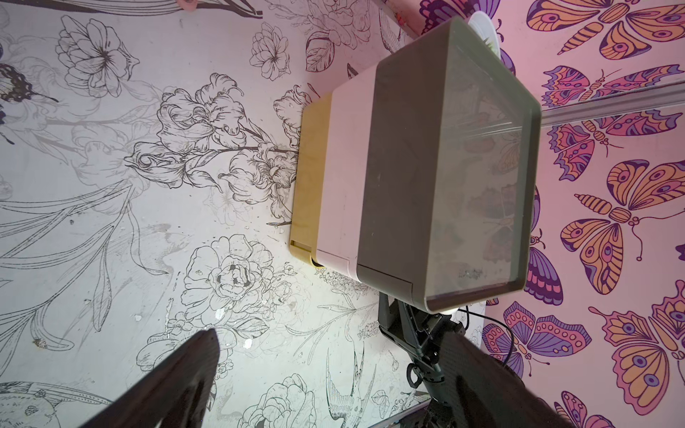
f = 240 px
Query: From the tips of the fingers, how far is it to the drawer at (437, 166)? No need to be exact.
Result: 13 centimeters.
